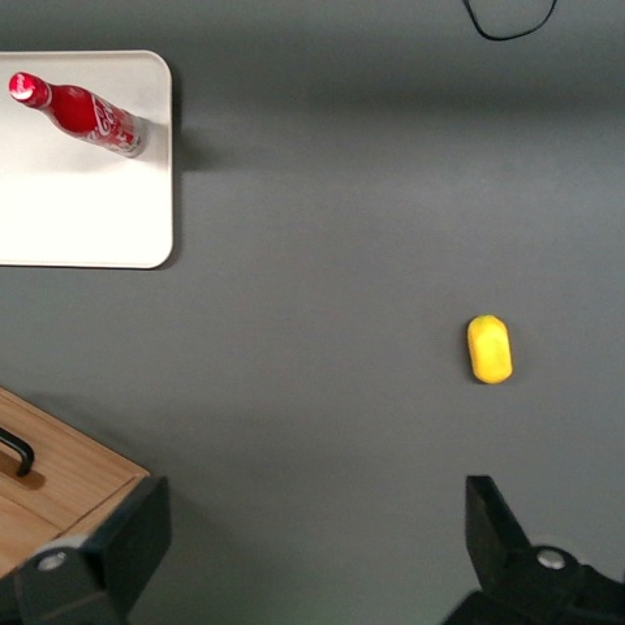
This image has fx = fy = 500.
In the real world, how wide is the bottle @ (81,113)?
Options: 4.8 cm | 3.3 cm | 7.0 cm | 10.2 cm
4.8 cm
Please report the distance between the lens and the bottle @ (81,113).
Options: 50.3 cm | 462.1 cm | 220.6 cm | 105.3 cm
50.3 cm
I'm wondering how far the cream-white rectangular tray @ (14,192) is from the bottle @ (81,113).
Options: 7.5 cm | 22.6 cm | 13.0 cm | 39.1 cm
22.6 cm
